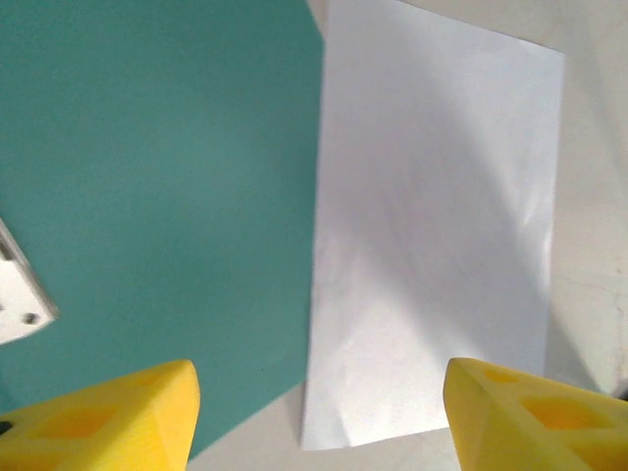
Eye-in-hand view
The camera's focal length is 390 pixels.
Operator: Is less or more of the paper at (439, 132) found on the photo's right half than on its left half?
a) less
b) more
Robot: b
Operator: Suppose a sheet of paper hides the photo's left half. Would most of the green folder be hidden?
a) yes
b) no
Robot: a
